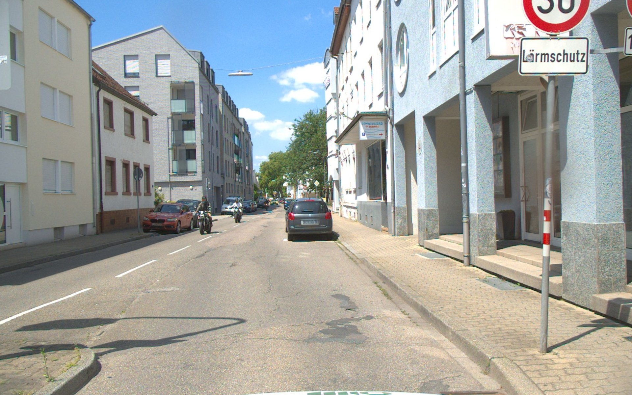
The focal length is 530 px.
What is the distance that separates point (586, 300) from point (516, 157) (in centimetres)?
627

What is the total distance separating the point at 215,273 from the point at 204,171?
4363 centimetres

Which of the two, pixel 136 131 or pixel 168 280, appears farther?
pixel 136 131

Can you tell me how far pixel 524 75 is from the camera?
479cm

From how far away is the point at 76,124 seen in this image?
2325cm

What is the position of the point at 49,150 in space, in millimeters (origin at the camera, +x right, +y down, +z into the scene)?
(-10574, -1602, 20660)

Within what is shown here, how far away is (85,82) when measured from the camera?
24.4 metres

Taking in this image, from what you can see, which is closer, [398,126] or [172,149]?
[398,126]

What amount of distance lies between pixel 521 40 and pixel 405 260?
8.08 m

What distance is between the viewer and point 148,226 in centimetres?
2618

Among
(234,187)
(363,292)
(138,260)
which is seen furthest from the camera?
(234,187)

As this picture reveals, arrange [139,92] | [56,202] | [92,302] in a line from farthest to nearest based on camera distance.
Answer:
[139,92] > [56,202] > [92,302]

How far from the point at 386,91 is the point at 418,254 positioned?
7604mm

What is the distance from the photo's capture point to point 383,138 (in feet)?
62.2

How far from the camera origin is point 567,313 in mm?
6283

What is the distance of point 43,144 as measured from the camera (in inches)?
794

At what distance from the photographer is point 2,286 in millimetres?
10762

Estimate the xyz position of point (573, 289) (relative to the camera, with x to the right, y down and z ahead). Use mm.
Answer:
(3238, 1158, 6808)

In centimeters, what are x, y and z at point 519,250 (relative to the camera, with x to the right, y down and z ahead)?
(378, 102, 1015)

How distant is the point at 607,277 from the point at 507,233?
19.6ft

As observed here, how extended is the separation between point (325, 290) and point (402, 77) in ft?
33.6

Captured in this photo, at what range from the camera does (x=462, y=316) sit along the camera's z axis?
253 inches
